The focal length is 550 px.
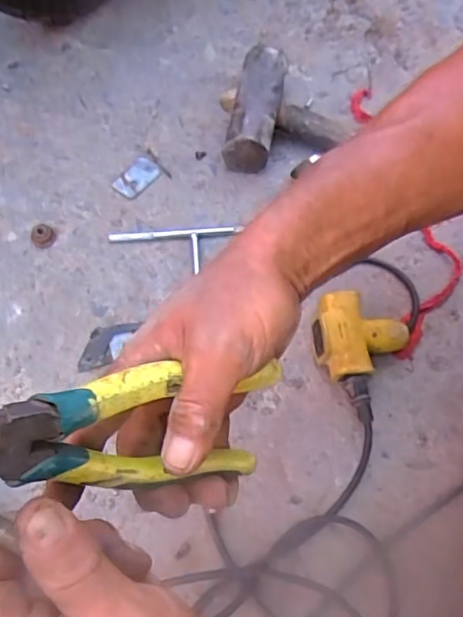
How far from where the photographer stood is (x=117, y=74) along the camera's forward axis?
693 millimetres

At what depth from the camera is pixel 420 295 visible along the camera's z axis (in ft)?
1.952

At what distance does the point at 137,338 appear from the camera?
266 millimetres

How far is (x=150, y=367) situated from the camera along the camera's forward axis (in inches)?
9.86

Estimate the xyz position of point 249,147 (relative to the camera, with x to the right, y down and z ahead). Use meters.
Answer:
(0.018, -0.173, 0.606)

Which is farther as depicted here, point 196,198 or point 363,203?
point 196,198

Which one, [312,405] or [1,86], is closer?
[312,405]

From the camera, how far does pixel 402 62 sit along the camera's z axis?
736 mm

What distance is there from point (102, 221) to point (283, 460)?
317 millimetres

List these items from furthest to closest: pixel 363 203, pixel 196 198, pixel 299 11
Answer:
pixel 299 11, pixel 196 198, pixel 363 203

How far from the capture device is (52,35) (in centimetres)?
70.0

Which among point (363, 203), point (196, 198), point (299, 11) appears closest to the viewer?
point (363, 203)

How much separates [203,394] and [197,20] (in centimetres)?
65.6

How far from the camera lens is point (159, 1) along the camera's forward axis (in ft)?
2.428

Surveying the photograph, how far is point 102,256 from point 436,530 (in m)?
0.423

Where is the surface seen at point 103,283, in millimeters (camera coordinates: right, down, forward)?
(-136, -26, 576)

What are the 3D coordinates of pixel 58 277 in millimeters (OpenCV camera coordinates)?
(-184, -33, 576)

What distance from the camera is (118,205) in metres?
0.614

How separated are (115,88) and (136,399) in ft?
1.804

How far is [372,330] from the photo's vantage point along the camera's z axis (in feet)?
1.762

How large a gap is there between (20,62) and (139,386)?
59.7cm

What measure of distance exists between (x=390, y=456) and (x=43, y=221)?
435 mm

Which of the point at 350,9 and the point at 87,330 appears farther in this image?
the point at 350,9
